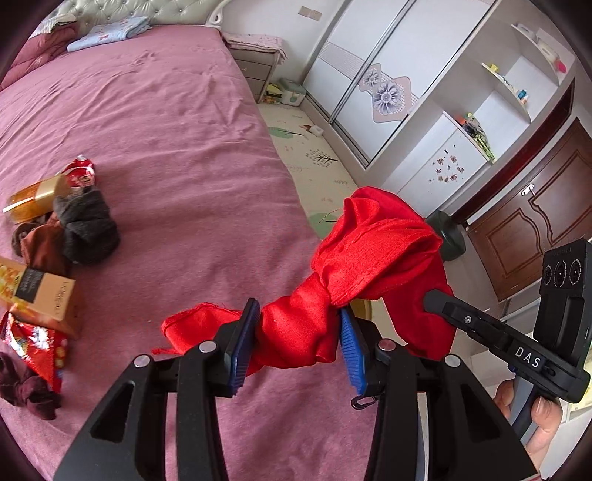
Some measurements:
| bed (x, y) | <177, 155> |
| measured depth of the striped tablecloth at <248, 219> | no striped tablecloth in this image |
